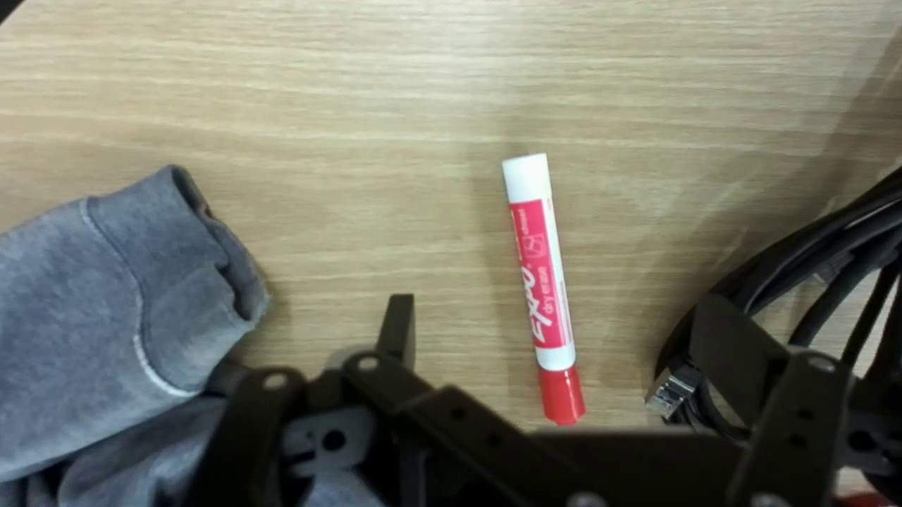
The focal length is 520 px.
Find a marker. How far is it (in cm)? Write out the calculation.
Position in the image: (527, 180)
Edges: (525, 294), (564, 287)
Span in pixels = √((564 - 525)² + (294 - 287)²) = 40 px
Actual span ≈ 1.7 cm
Distance = focal length × actual span / span in pixels = 520 × 1.7 / 40 = 22.1 cm
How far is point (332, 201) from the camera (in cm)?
22.7
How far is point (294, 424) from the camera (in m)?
0.099
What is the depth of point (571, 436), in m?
0.095
